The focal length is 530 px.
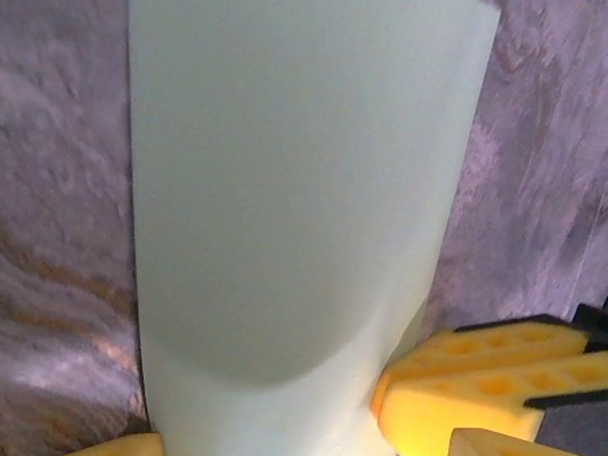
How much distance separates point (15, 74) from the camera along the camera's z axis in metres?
0.061

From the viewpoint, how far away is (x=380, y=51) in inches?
4.25

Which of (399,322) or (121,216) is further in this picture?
(399,322)

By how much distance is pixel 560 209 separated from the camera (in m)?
0.227

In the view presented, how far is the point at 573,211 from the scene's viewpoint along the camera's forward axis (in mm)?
243

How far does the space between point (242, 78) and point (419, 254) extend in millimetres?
78

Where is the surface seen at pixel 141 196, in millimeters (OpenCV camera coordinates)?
(-24, -5, 77)

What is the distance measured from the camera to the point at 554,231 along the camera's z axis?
0.231m

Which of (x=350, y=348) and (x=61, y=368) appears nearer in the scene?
(x=61, y=368)

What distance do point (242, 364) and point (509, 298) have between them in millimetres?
144

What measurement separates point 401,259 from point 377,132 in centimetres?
3.8

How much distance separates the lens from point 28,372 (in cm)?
7.1

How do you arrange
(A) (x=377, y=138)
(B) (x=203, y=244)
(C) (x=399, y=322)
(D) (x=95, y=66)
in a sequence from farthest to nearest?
(C) (x=399, y=322) → (A) (x=377, y=138) → (B) (x=203, y=244) → (D) (x=95, y=66)

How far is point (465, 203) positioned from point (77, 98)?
4.66 inches

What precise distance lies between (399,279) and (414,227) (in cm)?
1.4

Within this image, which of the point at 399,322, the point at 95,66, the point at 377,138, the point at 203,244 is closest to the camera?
the point at 95,66

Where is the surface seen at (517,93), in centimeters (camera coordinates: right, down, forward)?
(6.4, -4.0, 16.2)

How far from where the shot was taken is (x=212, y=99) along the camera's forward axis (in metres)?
0.081

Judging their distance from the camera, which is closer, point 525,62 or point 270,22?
point 270,22

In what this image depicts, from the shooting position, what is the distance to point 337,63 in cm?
10.0

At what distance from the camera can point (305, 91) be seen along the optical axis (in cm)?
9.6

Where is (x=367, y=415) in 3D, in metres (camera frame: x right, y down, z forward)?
(0.018, 0.053, 0.147)
